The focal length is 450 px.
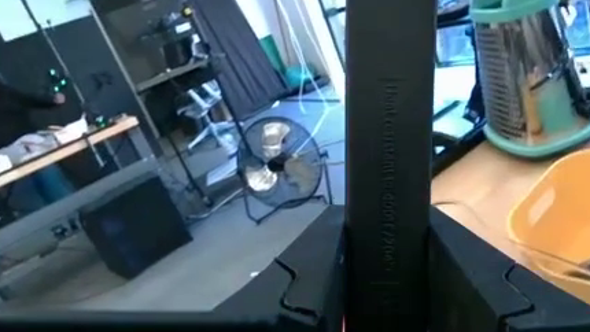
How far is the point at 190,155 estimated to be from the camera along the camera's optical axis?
3.679m

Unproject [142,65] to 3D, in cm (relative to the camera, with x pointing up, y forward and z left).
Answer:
(69.8, 314.1, 104.5)

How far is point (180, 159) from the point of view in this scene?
344.4 centimetres

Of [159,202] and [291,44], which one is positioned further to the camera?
[291,44]

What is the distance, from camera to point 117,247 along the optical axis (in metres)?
2.735

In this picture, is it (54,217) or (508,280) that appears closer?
(508,280)

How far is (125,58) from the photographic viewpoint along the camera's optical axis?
312.5 cm

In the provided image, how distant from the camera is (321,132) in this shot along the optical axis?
3.742m

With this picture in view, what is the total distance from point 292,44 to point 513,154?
15.709 feet

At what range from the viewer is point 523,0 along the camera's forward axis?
0.498 m

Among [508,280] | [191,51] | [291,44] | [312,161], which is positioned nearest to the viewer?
[508,280]

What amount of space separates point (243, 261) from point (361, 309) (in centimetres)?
240.0

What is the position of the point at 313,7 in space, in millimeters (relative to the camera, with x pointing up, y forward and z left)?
(1792, 4949, -216)

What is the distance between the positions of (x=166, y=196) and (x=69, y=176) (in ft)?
1.989

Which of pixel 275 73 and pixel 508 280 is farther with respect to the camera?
pixel 275 73

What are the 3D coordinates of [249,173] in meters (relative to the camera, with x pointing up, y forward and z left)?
(-0.044, 2.768, 0.274)

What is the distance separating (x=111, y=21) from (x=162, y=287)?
5.890 ft

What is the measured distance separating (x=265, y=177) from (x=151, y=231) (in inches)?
30.74

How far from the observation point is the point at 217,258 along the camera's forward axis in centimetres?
255.7

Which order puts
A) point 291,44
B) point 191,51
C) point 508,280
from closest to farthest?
point 508,280 < point 191,51 < point 291,44

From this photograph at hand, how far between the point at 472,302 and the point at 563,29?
58.1 cm

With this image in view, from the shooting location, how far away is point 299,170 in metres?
2.625

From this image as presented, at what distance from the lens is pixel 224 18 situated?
4960mm
